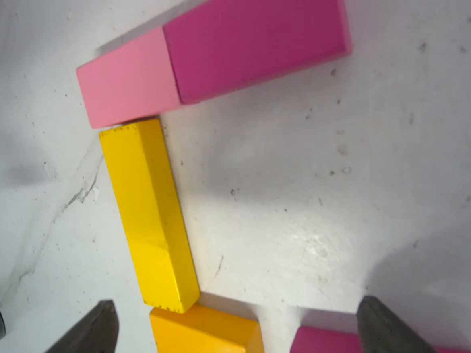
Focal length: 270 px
- camera depth of the light pink block at (128, 79) (centimeters): 11.6
- farthest of the magenta block at (270, 27) and the yellow block at (133, 143): yellow block
- Euclidean distance the magenta block at (270, 27) to the light pink block at (128, 79) (centimeters): 6.6
